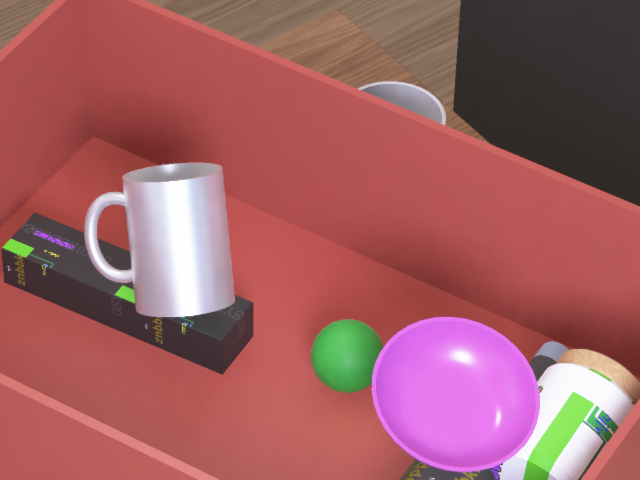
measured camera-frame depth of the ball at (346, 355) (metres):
2.14
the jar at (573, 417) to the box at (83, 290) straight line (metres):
0.44
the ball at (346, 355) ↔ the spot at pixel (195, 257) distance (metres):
0.14
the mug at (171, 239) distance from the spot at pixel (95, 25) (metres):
0.26
